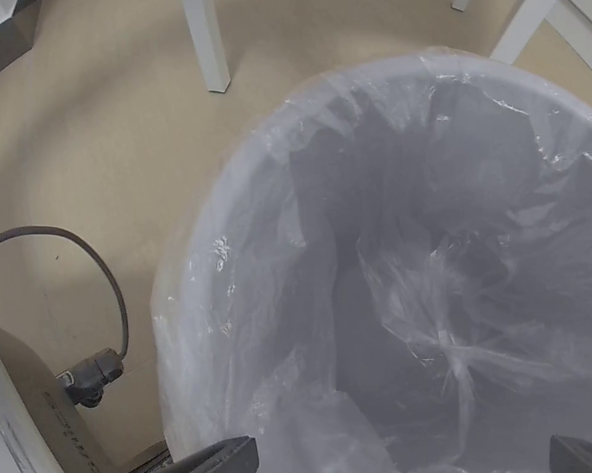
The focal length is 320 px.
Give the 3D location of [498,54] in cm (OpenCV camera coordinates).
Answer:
(18.9, -19.5, 26.2)

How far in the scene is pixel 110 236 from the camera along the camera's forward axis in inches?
15.24

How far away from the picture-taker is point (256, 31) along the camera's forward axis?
19.75 inches

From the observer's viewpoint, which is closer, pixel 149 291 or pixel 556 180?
pixel 556 180

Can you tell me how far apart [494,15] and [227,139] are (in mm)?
611

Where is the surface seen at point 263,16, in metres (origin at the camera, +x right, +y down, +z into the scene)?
(-0.076, -0.375, 0.517)

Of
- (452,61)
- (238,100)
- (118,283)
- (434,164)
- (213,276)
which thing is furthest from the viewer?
(238,100)

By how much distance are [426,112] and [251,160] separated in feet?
0.306

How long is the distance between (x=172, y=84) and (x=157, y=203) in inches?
7.77

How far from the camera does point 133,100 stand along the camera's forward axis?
0.465 meters

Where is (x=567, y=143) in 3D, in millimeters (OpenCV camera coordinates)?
(140, -57, 130)

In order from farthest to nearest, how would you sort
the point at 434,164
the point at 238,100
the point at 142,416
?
the point at 238,100, the point at 142,416, the point at 434,164

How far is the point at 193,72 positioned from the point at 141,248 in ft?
0.899

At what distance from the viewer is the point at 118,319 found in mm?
349

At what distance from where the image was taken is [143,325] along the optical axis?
34.4cm

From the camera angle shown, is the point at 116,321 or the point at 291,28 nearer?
the point at 116,321

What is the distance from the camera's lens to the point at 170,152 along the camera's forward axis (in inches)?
16.62

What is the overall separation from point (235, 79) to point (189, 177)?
166 millimetres

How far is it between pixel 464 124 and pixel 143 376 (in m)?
0.372

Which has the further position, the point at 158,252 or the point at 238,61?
the point at 238,61

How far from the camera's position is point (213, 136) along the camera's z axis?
0.426 metres

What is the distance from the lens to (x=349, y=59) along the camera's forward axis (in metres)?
0.467

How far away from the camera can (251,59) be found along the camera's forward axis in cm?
47.5
